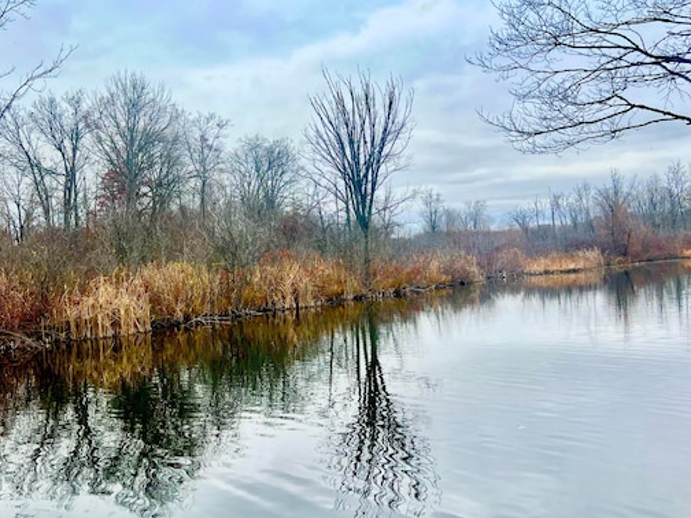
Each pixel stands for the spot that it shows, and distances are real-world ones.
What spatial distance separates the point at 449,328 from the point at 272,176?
102 feet

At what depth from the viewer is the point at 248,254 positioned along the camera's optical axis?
17.4 meters

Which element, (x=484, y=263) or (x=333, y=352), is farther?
(x=484, y=263)

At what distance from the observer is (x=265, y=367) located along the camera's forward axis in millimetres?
9146

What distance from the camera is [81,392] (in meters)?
7.80

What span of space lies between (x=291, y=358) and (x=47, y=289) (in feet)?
20.4

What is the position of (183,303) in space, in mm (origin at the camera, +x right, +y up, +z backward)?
(-4161, -1136, -15573)

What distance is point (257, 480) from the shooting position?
14.8ft

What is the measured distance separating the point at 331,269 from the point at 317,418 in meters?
14.4

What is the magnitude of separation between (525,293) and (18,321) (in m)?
16.1

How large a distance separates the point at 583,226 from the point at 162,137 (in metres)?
43.3

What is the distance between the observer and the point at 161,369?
30.6ft

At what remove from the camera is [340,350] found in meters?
10.7

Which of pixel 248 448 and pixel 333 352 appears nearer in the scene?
pixel 248 448

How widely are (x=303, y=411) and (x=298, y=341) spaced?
17.7 ft

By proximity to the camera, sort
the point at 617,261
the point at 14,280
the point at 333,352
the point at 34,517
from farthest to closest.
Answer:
the point at 617,261
the point at 14,280
the point at 333,352
the point at 34,517

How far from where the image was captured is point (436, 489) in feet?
13.6

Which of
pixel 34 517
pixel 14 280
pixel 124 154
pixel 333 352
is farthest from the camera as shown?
pixel 124 154

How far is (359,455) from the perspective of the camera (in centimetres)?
495

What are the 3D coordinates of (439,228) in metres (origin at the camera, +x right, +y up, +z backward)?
(7.96, 2.64, -52.10)

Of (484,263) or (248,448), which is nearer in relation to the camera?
(248,448)

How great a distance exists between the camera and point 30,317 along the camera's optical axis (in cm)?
1243

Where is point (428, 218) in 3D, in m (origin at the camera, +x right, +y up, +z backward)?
(6.94, 3.41, -51.42)
